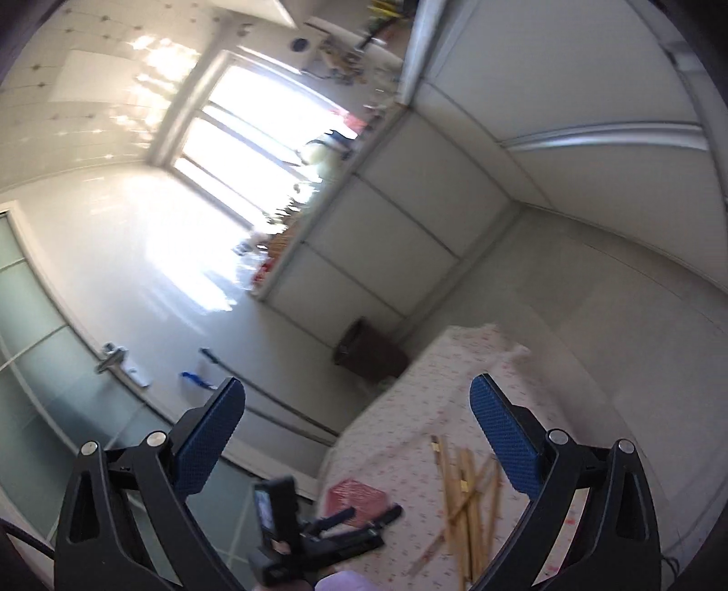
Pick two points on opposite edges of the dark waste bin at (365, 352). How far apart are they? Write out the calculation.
Actual size: about 21.8 cm
Opposite edges: (355, 373), (386, 337)
Size in pixels = sqrt((386 - 355)^2 + (373 - 337)^2) = 48 px
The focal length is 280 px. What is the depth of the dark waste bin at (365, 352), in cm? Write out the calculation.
Depth = focal length * actual size / size in pixels = 280 * 21.8 / 48 = 127.2 cm
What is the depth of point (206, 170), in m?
1.797
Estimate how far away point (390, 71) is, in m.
1.224
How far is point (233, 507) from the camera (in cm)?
50.2
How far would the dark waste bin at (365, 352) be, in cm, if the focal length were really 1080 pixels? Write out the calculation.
Depth = focal length * actual size / size in pixels = 1080 * 21.8 / 48 = 490.5 cm
